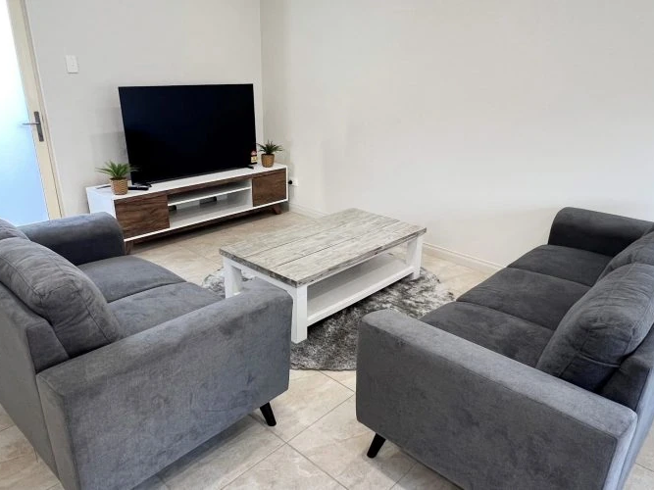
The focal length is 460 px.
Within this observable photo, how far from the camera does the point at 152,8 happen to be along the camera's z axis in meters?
3.84

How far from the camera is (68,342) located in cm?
138

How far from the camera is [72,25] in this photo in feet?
11.5

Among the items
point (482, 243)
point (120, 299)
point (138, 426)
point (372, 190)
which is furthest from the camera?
point (372, 190)

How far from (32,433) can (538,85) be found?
3.17 m

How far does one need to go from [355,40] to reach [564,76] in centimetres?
172

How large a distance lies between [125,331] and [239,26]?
354cm

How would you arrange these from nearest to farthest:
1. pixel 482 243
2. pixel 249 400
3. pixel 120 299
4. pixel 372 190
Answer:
pixel 249 400 → pixel 120 299 → pixel 482 243 → pixel 372 190

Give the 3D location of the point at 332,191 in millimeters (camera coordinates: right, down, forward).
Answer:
(60, -514, 4473)

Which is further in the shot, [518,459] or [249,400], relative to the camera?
[249,400]

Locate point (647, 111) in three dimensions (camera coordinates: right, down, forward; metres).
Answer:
(1.81, -0.75, 2.57)

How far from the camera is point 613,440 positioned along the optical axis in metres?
1.09

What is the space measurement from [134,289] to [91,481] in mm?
972

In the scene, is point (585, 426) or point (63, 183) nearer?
point (585, 426)

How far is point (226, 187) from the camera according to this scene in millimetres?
4373

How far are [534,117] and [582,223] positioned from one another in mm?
794

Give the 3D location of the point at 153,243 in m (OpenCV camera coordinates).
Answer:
(-1.48, -0.01, 4.01)

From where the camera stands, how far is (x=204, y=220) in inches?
161

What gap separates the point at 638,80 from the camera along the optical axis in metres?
2.56

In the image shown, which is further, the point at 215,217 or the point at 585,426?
the point at 215,217

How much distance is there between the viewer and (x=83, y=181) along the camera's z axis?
3.84m

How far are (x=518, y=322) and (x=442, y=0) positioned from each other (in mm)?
2417

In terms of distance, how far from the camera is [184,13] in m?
4.04
